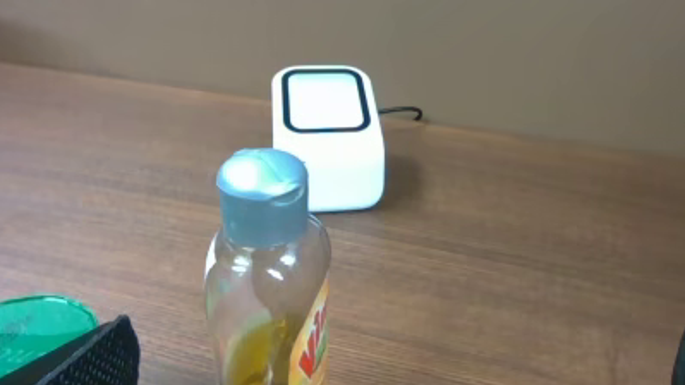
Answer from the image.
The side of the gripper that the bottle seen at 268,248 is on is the left.
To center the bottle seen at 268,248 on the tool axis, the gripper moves 0.048 m left and 0.041 m down.
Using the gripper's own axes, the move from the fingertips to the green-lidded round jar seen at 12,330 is 0.159 m left, 0.089 m down and 0.098 m forward.
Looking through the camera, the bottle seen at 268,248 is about 0.194 m away.
